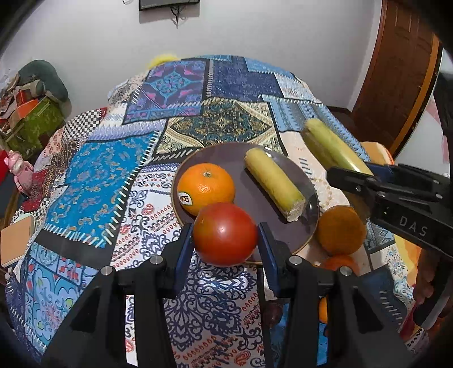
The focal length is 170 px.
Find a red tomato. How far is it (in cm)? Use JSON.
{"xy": [225, 233], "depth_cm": 9.7}
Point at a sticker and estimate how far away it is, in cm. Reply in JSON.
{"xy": [185, 198], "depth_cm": 17.1}
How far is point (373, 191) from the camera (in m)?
0.087
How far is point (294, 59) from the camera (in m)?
1.173
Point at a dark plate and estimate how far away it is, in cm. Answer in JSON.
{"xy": [297, 238], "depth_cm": 18.4}
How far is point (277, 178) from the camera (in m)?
0.212
